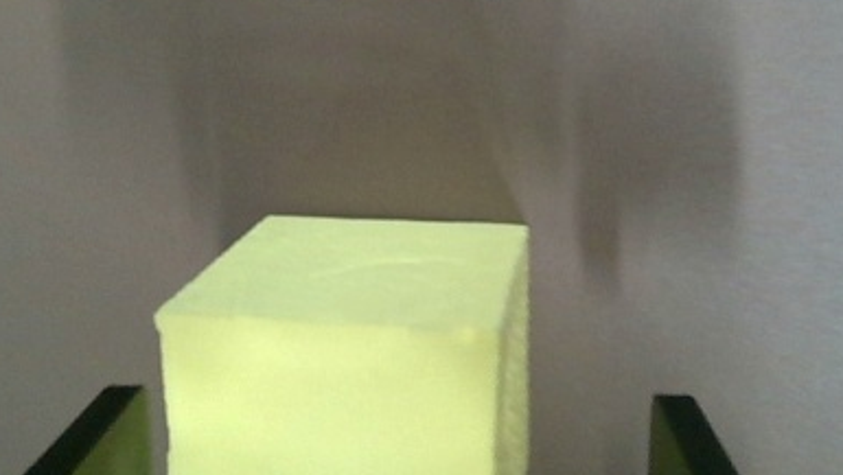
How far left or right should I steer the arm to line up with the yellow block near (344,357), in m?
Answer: Left: 0.008m.
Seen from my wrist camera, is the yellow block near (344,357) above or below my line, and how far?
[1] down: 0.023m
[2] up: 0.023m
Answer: 2
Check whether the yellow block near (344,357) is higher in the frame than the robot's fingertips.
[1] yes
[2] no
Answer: 1
